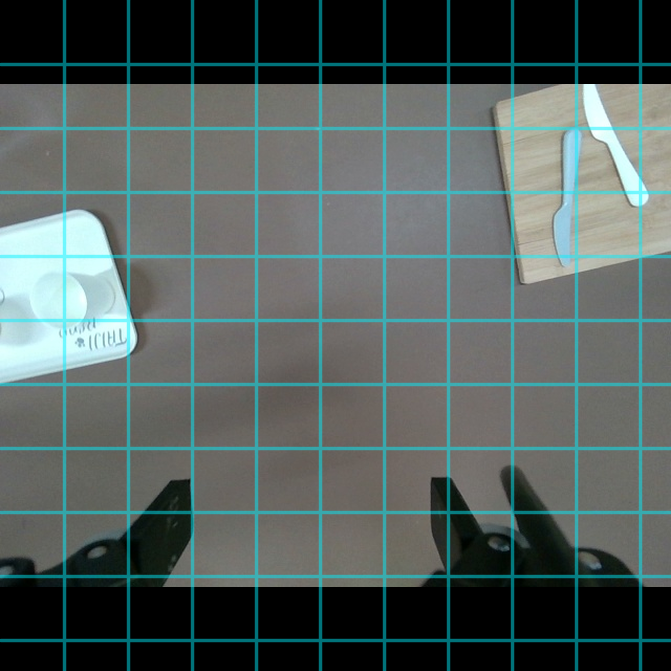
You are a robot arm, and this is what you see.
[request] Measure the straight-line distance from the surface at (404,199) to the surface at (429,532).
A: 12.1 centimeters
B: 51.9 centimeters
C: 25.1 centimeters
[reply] B
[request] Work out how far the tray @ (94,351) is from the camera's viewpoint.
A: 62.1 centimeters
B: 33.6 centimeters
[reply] A
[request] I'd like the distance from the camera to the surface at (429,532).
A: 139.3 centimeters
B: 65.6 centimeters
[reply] B
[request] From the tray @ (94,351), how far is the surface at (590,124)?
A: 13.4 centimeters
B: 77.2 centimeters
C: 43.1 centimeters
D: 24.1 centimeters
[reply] B
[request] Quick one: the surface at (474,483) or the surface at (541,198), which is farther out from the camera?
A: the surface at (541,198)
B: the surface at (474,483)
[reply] B
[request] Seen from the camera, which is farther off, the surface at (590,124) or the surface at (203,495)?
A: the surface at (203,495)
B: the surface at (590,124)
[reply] A
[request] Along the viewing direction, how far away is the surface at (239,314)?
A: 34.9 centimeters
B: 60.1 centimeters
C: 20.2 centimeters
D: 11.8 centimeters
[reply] B
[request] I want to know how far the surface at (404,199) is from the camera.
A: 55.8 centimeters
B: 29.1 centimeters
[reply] A
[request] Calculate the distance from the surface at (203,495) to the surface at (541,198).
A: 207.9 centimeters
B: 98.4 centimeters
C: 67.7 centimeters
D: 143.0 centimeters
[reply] C
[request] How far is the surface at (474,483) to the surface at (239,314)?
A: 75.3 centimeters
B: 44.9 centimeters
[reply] B
